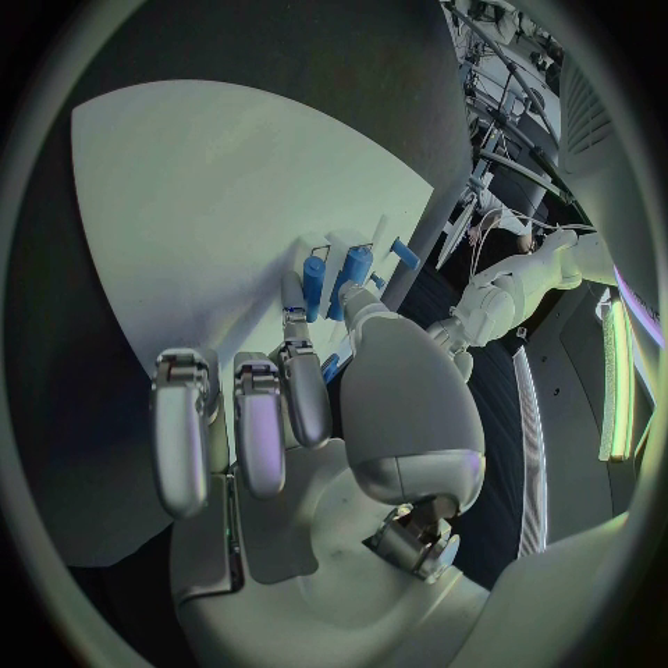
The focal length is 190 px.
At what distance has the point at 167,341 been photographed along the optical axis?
0.264 feet

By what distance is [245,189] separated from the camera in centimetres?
7.3

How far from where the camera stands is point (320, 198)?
0.362ft

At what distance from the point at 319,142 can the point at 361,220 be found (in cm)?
8.3

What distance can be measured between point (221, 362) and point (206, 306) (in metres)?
0.048

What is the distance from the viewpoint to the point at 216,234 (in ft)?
0.245

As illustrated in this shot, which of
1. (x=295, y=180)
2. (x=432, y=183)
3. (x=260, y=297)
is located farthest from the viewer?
(x=432, y=183)

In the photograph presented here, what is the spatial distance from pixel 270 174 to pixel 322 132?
3.6 centimetres

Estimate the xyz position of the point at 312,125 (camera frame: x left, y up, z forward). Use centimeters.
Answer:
(0.9, 8.6, 7.4)

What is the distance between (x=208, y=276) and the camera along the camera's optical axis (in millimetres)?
83

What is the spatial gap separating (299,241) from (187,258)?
72mm

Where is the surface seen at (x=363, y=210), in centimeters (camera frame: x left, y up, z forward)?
(-3.0, 8.7, 15.3)

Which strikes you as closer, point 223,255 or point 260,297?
point 223,255

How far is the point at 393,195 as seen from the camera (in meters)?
0.174

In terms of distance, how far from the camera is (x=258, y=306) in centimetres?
12.6

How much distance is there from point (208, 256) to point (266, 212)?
0.116 feet

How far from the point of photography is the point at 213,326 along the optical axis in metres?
0.104

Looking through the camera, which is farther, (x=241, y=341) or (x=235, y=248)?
(x=241, y=341)

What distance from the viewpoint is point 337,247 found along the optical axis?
0.134 metres

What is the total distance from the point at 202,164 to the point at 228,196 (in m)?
0.018

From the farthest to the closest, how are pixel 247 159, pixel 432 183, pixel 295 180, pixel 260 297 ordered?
pixel 432 183 > pixel 260 297 > pixel 295 180 > pixel 247 159

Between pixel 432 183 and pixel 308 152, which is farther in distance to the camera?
pixel 432 183

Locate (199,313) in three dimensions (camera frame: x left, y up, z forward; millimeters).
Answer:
(73, 9, 91)
